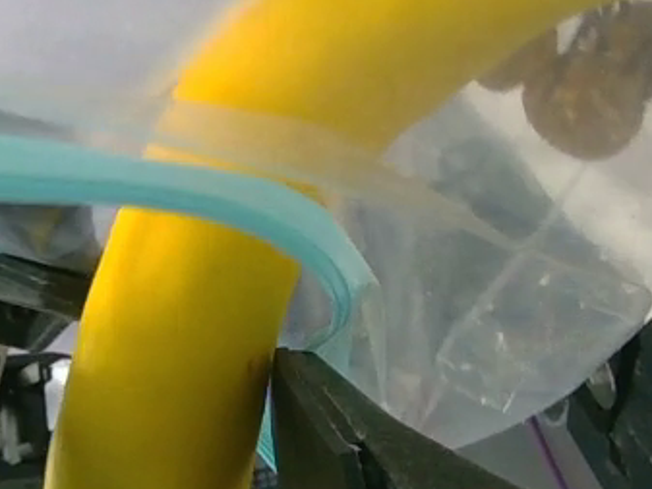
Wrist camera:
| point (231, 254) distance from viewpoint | 126 mm |
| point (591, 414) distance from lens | 461 mm |
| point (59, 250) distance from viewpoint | 156 mm |
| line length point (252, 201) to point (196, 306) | 18 mm |
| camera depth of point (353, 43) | 120 mm |
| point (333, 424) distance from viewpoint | 106 mm |
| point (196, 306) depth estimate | 125 mm |
